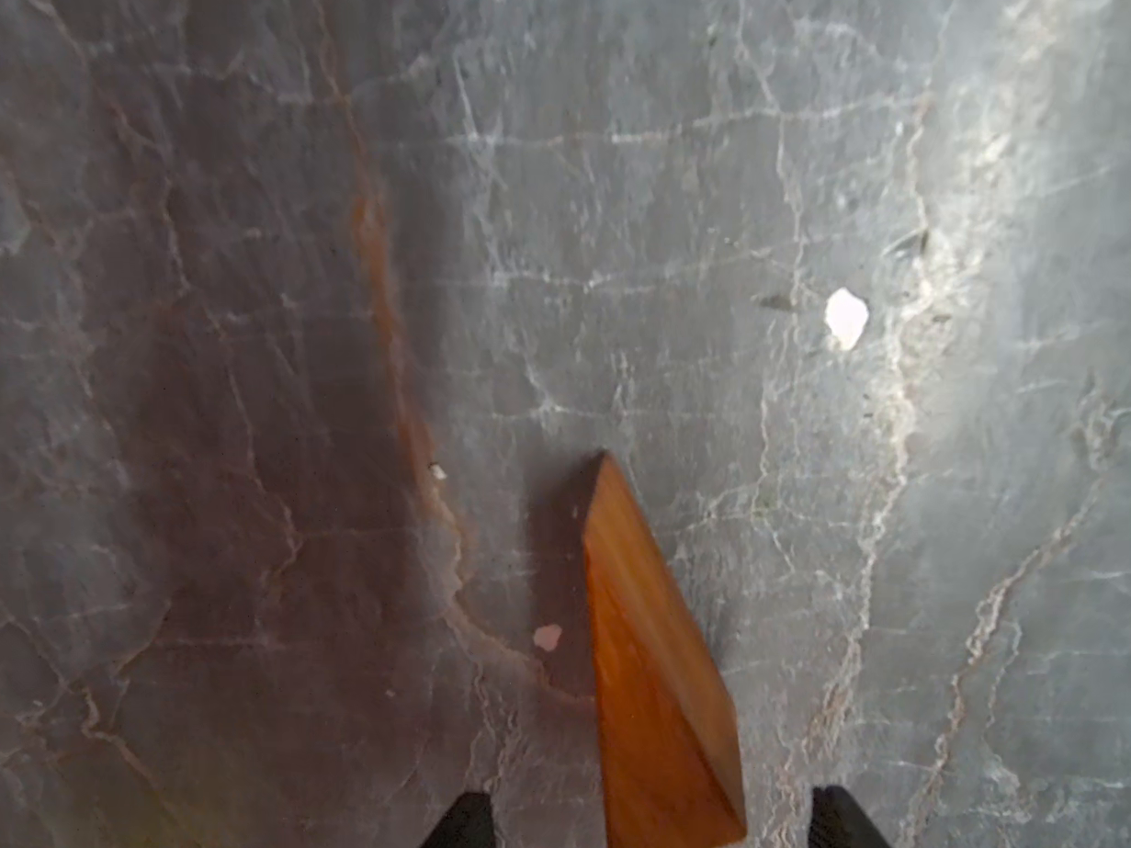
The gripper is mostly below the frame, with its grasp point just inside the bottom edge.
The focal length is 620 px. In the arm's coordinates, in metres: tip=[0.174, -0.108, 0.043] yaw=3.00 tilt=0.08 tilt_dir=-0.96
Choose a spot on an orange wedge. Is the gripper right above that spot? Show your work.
Orange wedge: at (655, 686)
Going straight down, the gripper lands at: (653, 795)
Offset right in the image: about 0.000 m
Offset up in the image: about 0.020 m
Image right, in the arm's axes = (cos(yaw), sin(yaw)) = (cos(3.00), sin(3.00)) = (-0.990, 0.141)
Image up, in the arm's axes = (-sin(yaw), cos(yaw)) = (-0.141, -0.990)
Move = offset right * image right + offset up * image up = 0.000 * (-0.990, 0.141) + 0.020 * (-0.141, -0.990) = (-0.003, -0.020) m
New position = tip + move = (0.174, -0.108) + (-0.003, -0.020) = (0.171, -0.128) m
Length of the move = sqrt((-0.003)^2 + (-0.020)^2) = 0.02022 m
Lined up (within 0.02 m)? 0.02022 >= 0.02, so no
